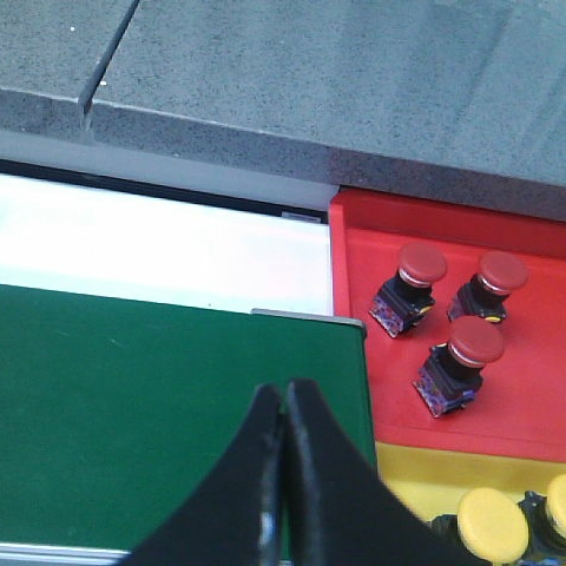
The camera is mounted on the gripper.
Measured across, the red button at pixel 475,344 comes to 0.036 m.
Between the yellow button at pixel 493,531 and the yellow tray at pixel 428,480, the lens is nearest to the yellow button.
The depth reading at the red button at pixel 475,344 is 0.384 m.
